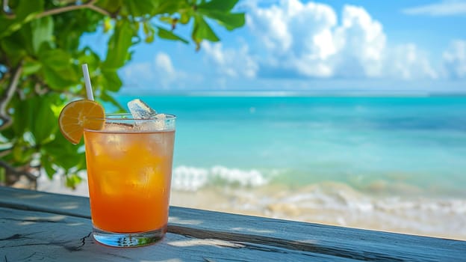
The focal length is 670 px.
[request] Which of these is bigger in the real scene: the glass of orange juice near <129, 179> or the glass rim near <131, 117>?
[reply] the glass of orange juice
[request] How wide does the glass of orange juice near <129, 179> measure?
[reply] roughly 7.6 cm
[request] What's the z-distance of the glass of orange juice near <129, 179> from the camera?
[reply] roughly 62.0 cm
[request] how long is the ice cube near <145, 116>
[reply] roughly 4.2 cm
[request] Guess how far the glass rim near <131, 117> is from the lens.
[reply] roughly 64.8 cm
